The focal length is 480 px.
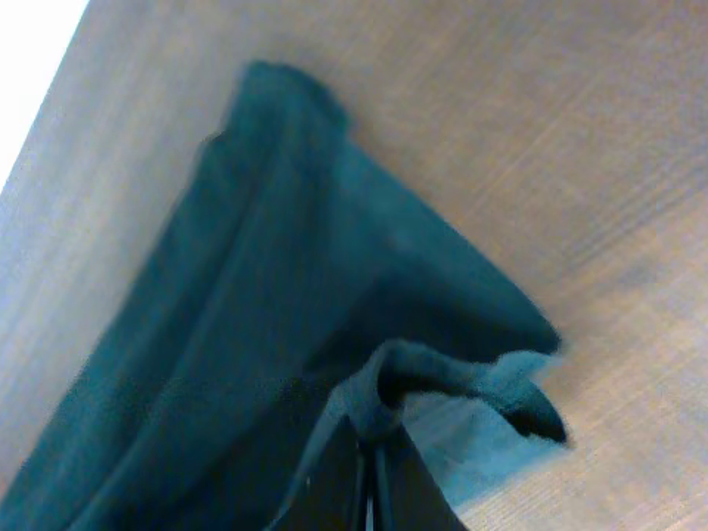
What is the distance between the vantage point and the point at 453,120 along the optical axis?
0.718ft

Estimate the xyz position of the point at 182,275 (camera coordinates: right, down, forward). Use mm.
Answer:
(-111, 6, 314)

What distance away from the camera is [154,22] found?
330 millimetres

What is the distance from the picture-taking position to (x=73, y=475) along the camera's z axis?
1.233 ft

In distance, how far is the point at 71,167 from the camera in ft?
1.261

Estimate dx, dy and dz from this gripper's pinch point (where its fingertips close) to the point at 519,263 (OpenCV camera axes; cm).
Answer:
(6.9, -3.5, 10.8)

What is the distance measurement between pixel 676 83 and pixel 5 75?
1.546ft

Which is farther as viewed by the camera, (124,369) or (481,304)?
(124,369)

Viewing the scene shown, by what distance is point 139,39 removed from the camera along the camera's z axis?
13.34 inches

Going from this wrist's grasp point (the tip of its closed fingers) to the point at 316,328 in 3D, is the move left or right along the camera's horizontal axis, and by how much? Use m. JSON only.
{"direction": "left", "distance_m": 0.023}

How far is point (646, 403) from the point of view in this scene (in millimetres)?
178

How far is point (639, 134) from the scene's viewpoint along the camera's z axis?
18.0 centimetres

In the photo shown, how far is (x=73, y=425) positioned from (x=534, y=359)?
0.358m

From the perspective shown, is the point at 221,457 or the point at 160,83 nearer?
the point at 221,457

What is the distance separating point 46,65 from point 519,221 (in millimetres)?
411

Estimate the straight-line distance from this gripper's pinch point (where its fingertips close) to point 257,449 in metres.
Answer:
0.217

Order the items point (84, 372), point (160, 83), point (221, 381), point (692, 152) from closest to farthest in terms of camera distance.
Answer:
point (692, 152) → point (221, 381) → point (160, 83) → point (84, 372)

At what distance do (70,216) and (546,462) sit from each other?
14.91 inches

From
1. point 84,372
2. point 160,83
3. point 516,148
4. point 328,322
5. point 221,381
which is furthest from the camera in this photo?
point 84,372

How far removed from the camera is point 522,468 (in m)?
0.202

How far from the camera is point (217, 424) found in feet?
0.983

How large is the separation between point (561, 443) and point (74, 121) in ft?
1.326

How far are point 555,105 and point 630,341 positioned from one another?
100 mm

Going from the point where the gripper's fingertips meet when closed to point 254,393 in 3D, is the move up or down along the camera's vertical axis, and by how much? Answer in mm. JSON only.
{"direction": "down", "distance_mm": 41}

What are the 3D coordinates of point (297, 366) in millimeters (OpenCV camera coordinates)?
(-31, 57, 271)

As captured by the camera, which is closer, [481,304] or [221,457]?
[481,304]

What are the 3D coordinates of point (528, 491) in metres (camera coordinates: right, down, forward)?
(0.075, 0.097, 0.201)
